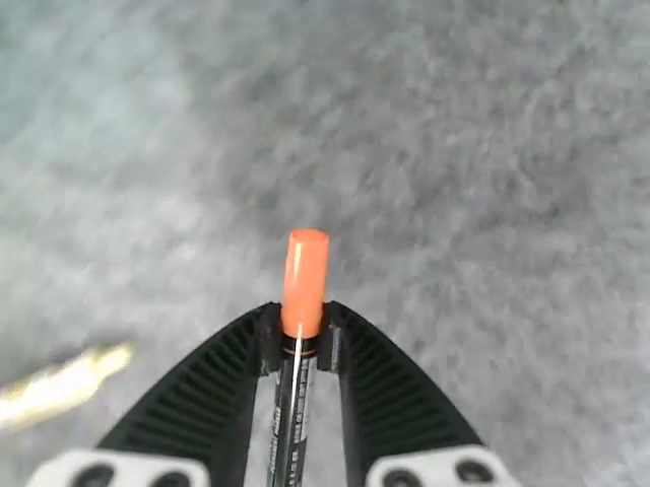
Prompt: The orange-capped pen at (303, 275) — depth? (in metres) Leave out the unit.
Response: 0.111

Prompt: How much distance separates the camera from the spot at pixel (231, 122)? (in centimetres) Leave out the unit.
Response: 11.5

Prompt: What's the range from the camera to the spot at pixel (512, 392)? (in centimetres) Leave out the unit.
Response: 15.2

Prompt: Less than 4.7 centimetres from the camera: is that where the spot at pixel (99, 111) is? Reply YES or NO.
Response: NO

